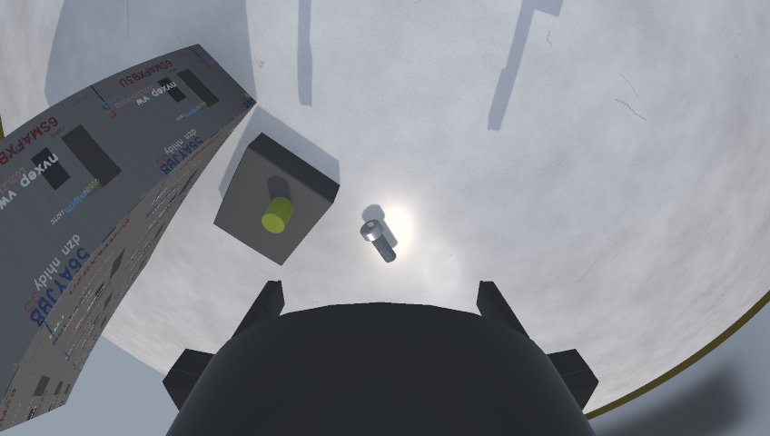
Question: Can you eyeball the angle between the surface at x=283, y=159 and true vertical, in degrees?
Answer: 0°.

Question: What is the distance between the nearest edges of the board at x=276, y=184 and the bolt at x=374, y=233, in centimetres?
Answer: 2.4 cm.

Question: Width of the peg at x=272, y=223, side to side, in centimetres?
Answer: 1.2 cm.

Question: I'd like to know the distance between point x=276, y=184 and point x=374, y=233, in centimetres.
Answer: 5.8 cm.

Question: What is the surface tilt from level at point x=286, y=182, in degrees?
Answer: 0°.

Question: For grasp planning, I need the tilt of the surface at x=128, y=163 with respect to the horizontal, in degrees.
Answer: 90°.

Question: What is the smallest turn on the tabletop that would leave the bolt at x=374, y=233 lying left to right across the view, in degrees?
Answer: 63°.

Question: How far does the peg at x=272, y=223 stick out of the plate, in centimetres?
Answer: 1.4 cm.

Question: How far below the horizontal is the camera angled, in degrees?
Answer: 52°.

